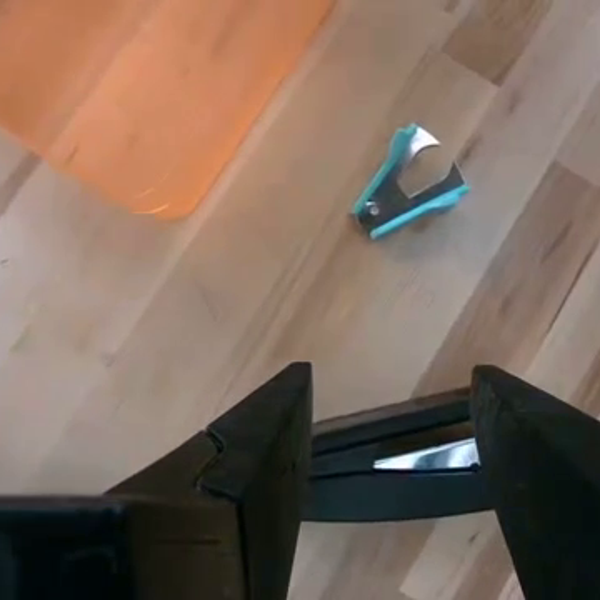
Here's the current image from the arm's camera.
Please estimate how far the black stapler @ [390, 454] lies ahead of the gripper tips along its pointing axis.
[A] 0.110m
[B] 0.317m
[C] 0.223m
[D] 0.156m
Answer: [A]
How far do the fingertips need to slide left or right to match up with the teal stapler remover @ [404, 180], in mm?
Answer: 20mm to the right
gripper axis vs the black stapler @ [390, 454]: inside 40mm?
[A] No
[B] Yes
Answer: [A]
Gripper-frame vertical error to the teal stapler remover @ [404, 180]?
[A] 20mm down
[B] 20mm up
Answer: [B]
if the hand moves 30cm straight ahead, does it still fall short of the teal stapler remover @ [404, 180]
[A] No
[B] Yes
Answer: [A]
